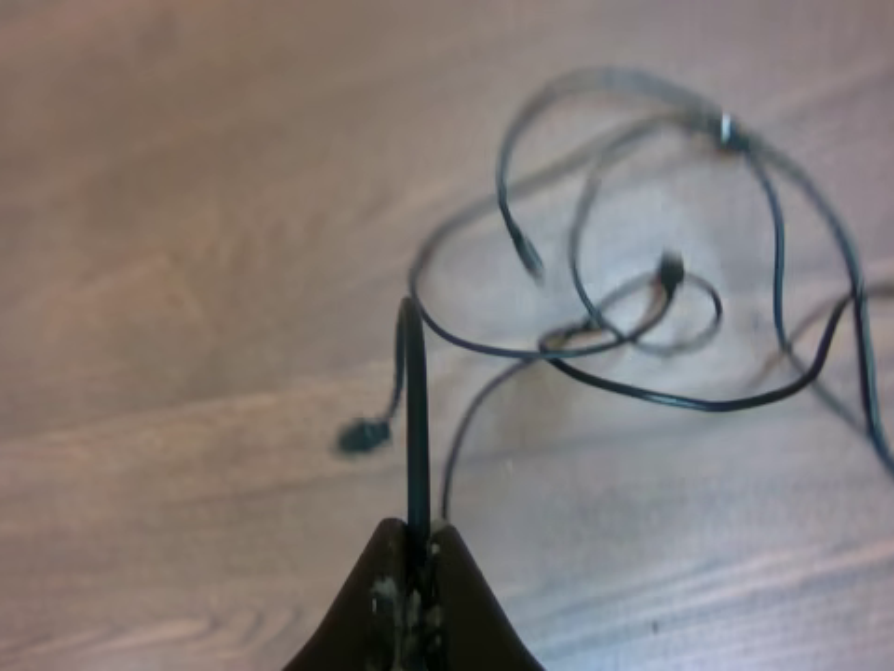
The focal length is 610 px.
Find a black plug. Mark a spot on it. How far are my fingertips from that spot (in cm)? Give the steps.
Where the fingertips would meet: at (418, 550), depth ≈ 9.5 cm
Black plug: at (367, 435), depth ≈ 43.6 cm
Ahead = object depth - fingertip depth = 43.6 - 9.5 = 34.1 cm
Right of the fingertips ≈ -4.0 cm
Down from the fingertips ≈ 3.7 cm
Total distance = √(ahead² + right² + down²) = √(34.1² + (-4.0)² + 3.7²) = 34.5 cm
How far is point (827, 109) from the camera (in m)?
0.381
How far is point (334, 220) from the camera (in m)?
0.450
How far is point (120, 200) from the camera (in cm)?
49.3
